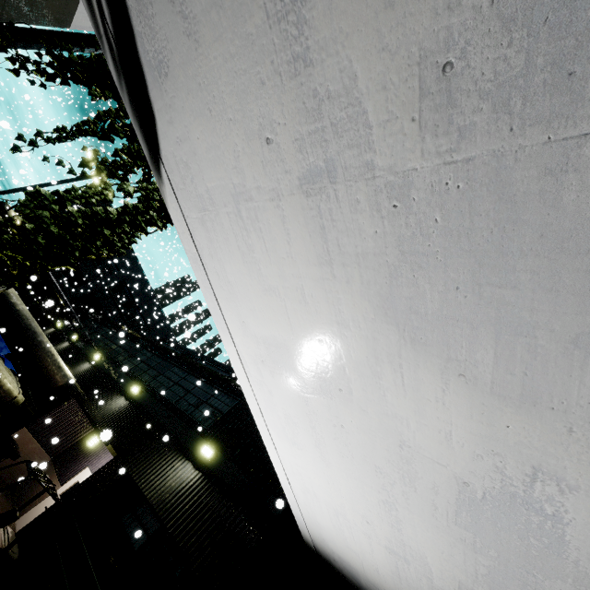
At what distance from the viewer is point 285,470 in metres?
4.38

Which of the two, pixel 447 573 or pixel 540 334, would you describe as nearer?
pixel 540 334

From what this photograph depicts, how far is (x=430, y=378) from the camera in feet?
6.12

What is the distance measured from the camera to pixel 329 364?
98.0 inches

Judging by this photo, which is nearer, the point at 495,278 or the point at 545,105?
the point at 545,105

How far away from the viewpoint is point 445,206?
4.48 feet

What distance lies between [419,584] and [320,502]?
1345 millimetres

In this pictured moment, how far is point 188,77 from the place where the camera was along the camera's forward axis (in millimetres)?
2057

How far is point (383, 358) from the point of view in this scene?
2.05m

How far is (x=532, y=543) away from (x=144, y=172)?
4267 mm

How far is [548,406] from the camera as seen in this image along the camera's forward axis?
147 centimetres

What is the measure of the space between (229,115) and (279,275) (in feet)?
3.81

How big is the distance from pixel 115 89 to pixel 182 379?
479 inches

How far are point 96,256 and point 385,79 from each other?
108 inches

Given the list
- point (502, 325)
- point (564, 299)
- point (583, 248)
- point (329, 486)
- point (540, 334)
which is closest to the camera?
point (583, 248)

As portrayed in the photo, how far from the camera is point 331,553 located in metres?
4.72

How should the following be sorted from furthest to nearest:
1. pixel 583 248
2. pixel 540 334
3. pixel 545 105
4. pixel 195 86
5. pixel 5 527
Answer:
pixel 5 527 > pixel 195 86 > pixel 540 334 > pixel 583 248 > pixel 545 105

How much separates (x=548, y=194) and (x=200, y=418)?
11293mm

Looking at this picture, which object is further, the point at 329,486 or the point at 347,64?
the point at 329,486

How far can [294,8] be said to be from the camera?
1403mm

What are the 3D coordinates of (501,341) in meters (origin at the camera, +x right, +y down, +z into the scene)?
(1.03, 0.23, 1.47)

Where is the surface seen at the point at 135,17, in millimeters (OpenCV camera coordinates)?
(-1144, -2000, 2123)

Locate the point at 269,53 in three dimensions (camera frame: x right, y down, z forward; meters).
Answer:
(-0.14, -1.30, 1.58)
